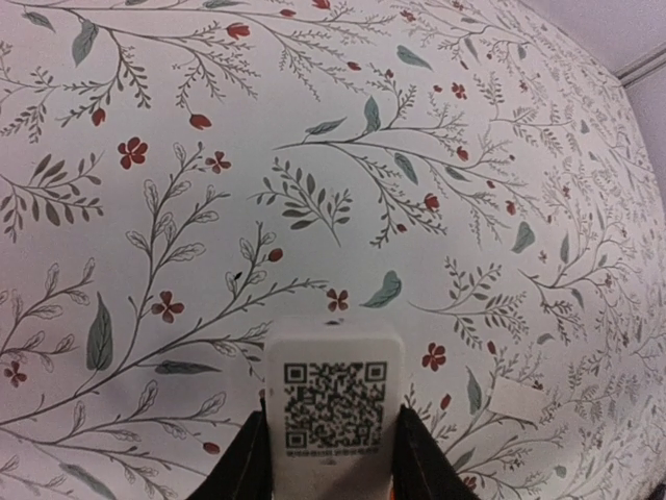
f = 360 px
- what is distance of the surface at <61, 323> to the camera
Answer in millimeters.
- 128 mm
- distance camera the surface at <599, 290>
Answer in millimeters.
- 274 mm
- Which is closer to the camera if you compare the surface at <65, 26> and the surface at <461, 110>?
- the surface at <65, 26>
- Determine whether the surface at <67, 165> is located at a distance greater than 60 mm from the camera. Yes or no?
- yes
